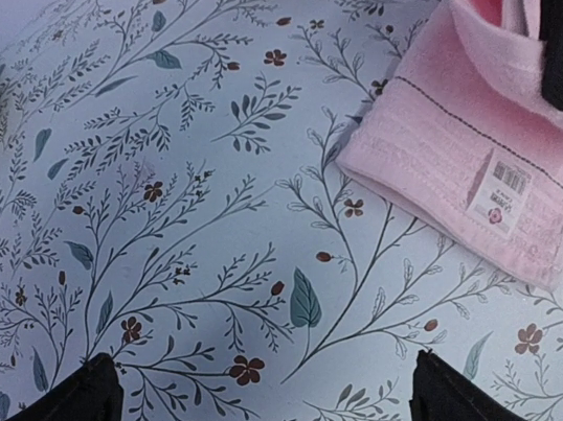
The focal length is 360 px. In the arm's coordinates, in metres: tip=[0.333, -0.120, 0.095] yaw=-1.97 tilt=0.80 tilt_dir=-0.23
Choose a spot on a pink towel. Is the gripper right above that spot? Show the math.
Pink towel: pixel (459, 142)
Going straight down, the gripper lands at: (296, 350)
Offset right in the picture ≈ 0.104 m
Offset up in the picture ≈ 0.112 m
Picture right, in the arm's axes = (cos(yaw), sin(yaw)) = (cos(-1.97), sin(-1.97)) = (-0.389, -0.921)
Picture up, in the arm's axes = (-sin(yaw), cos(yaw)) = (0.921, -0.389)
Move = offset right × picture right + offset up × picture up = 0.104 × (-0.389, -0.921) + 0.112 × (0.921, -0.389) = (0.063, -0.139) m
Target = tip + move = (0.333, -0.120) + (0.063, -0.139) = (0.396, -0.259) m
Distance to move = √(0.063² + (-0.139)²) = 0.153 m
Lined up (within 0.02 m)? 0.153 ≥ 0.02, so no
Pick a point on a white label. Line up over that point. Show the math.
White label: pixel (496, 205)
Going straight down, the gripper lands at: (296, 350)
Offset right in the picture ≈ 0.118 m
Offset up in the picture ≈ 0.072 m
Picture right, in the arm's axes = (cos(yaw), sin(yaw)) = (cos(-1.97), sin(-1.97)) = (-0.389, -0.921)
Picture up, in the arm's axes = (-sin(yaw), cos(yaw)) = (0.921, -0.389)
Move = offset right × picture right + offset up × picture up = 0.118 × (-0.389, -0.921) + 0.072 × (0.921, -0.389) = (0.020, -0.137) m
Target = tip + move = (0.333, -0.120) + (0.020, -0.137) = (0.353, -0.257) m
Distance to move = √(0.020² + (-0.137)²) = 0.138 m
Lined up to begin with (within 0.02 m)? 0.138 ≥ 0.02, so no
